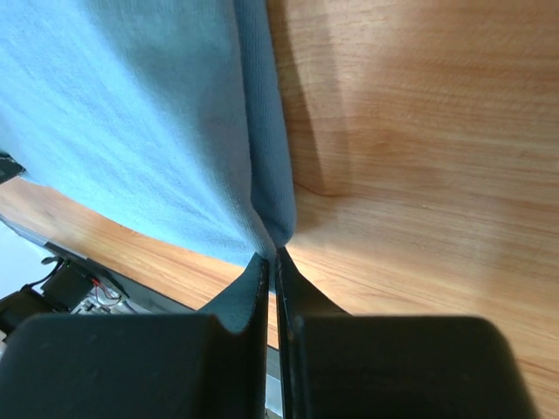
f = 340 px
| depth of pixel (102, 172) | 187 millimetres |
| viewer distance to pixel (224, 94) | 100 millimetres |
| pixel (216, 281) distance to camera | 276 millimetres |
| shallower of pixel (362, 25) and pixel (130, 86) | Pixel (362, 25) |
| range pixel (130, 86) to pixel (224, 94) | 38 millimetres |
